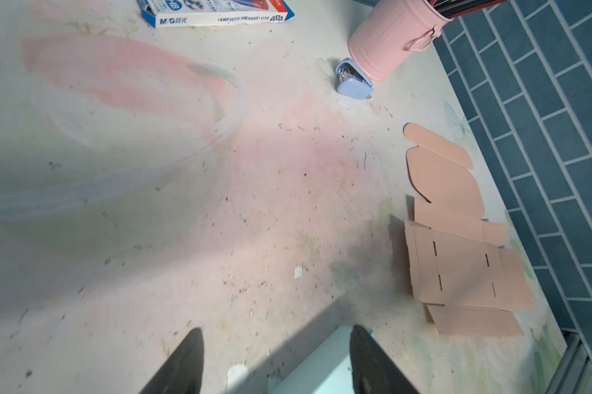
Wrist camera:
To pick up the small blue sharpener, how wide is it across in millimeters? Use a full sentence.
A gripper closing on the small blue sharpener needs an opening of about 65 mm.
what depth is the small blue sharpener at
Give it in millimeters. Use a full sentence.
As far as I can tell, the small blue sharpener is 357 mm from the camera.
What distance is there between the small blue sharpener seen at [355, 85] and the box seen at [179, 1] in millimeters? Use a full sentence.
The vector from the small blue sharpener seen at [355, 85] to the box seen at [179, 1] has a length of 245 mm.
